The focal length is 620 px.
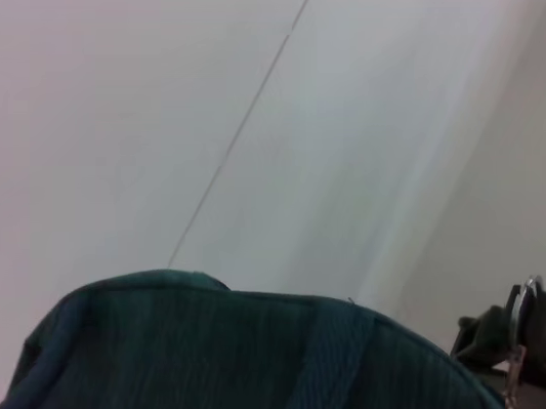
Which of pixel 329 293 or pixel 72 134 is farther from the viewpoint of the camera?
pixel 329 293

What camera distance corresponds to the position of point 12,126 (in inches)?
16.62

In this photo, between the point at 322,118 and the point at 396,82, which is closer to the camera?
the point at 322,118

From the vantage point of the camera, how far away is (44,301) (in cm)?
50.8

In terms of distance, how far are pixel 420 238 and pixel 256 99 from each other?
917mm

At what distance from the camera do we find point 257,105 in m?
0.658

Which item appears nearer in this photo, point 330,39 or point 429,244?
point 330,39

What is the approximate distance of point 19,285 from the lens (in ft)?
1.576

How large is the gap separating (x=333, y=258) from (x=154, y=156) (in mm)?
530

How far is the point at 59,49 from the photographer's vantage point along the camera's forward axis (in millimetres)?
429

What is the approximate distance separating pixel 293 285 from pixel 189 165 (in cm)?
38.2

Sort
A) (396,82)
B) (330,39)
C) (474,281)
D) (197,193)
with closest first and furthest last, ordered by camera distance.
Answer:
1. (197,193)
2. (330,39)
3. (396,82)
4. (474,281)

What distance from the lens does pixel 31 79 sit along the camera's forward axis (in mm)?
420

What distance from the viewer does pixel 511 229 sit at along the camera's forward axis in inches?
60.19

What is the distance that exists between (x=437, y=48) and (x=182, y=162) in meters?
0.626

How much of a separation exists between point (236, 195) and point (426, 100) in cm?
55.1

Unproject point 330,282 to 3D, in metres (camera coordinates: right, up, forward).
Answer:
(0.098, -0.133, 1.057)

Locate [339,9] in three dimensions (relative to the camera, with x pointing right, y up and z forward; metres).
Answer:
(0.077, 0.224, 0.724)

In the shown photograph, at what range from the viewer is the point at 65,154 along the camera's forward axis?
0.467 m

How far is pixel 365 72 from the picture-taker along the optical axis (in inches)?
33.35

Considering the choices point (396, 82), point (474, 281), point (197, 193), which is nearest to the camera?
point (197, 193)

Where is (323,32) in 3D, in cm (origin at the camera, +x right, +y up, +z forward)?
(5.7, 19.5, 71.2)

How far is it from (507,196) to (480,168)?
0.310ft
